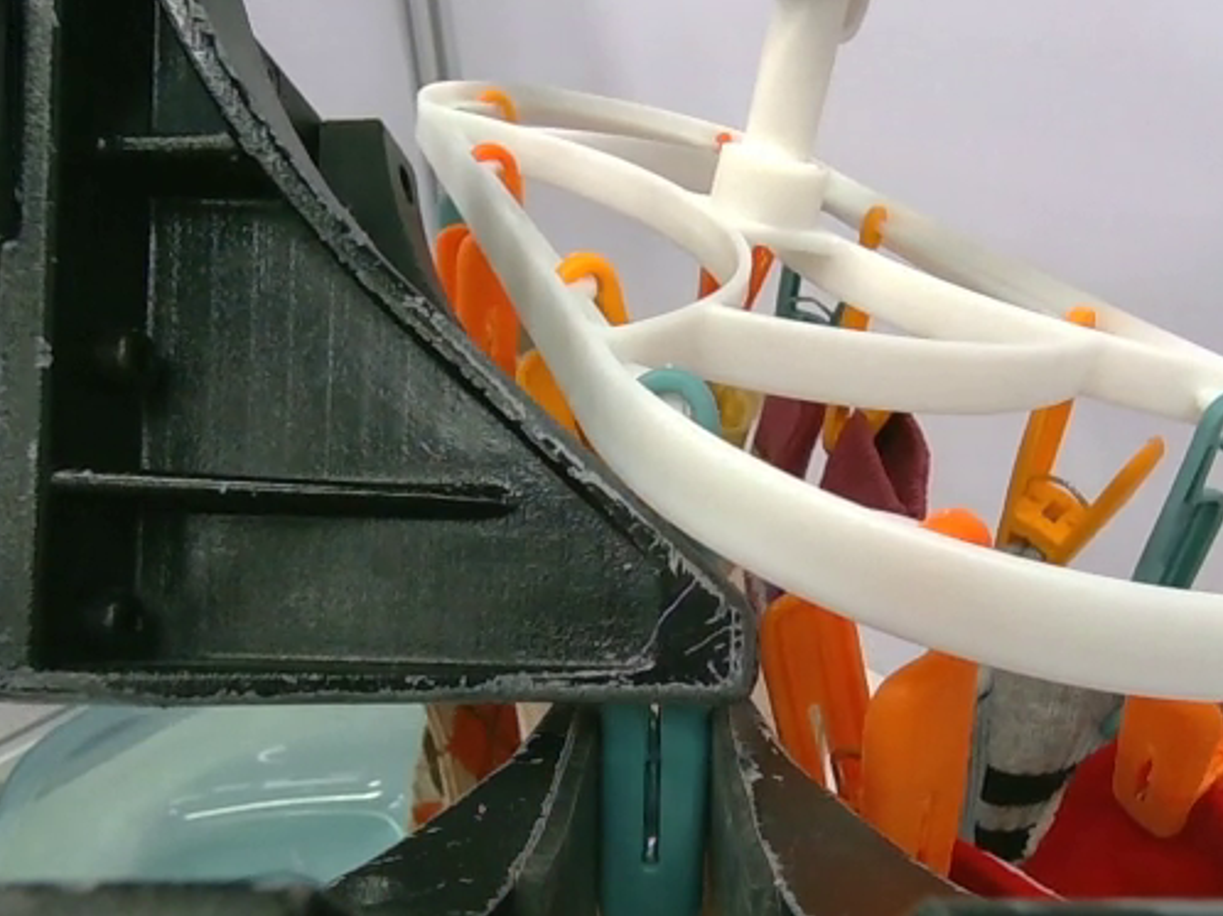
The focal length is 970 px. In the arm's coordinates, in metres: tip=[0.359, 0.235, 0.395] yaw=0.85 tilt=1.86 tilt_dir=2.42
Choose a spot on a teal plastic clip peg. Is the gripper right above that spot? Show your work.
Teal plastic clip peg: pixel (652, 875)
Spot straight below the gripper: (658, 705)
Gap right in the picture ≈ 0.000 m
Gap up in the picture ≈ -0.035 m
Picture right, in the arm's axes = (cos(yaw), sin(yaw)) = (cos(0.85), sin(0.85)) = (0.660, 0.751)
Picture up, in the arm's axes = (-sin(yaw), cos(yaw)) = (-0.751, 0.660)
Move = gap right * picture right + gap up * picture up = 0.000 * (0.660, 0.751) + (-0.035) * (-0.751, 0.660) = (0.026, -0.023) m
Goal = tip + move = (0.359, 0.235) + (0.026, -0.023) = (0.385, 0.212) m
Distance to move = sqrt(0.026^2 + (-0.023)^2) = 0.035 m
Lined up (within 0.02 m)? 0.035 >= 0.02, so no
